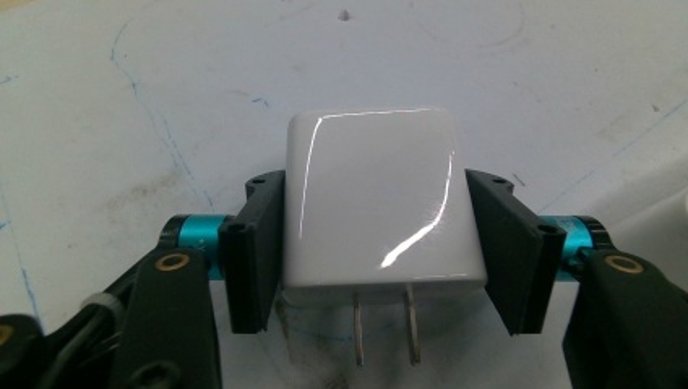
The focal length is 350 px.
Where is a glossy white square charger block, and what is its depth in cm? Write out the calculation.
Position in the image: (380, 232)
Edges: (376, 111), (385, 302)
Size in the image = sqrt((385 - 376)**2 + (302 - 111)**2) = 191 px
Actual size ~ 4.7 cm
Distance from the camera = focal length * actual size / size in the image = 350 * 4.7 / 191 = 8.6 cm
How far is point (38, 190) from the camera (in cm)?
11.8
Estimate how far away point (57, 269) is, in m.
0.106
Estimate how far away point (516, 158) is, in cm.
12.1
